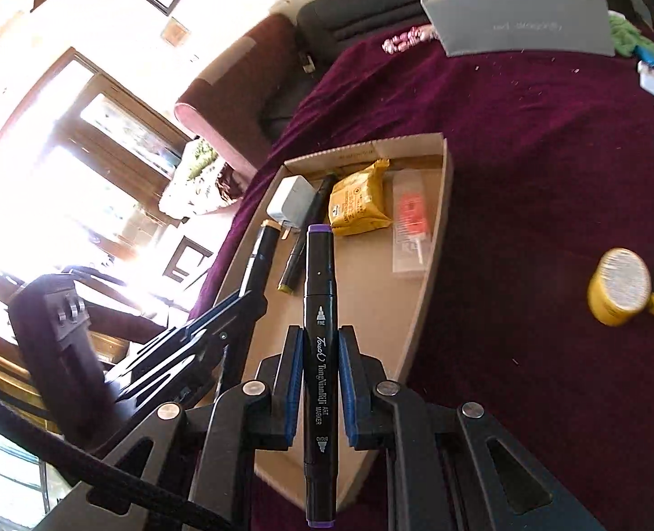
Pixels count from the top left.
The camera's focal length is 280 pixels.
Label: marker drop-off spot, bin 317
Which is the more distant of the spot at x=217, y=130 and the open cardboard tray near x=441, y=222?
The spot at x=217, y=130
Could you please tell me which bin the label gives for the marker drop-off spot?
Bin 317
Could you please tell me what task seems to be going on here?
Moving a marker into or out of a cardboard tray
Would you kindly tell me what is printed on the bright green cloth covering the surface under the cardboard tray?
The cloth under the tray is actually dark purple or maroon, not bright green, and it looks plain.
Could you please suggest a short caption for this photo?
Robot gripper holding a marker above a tray
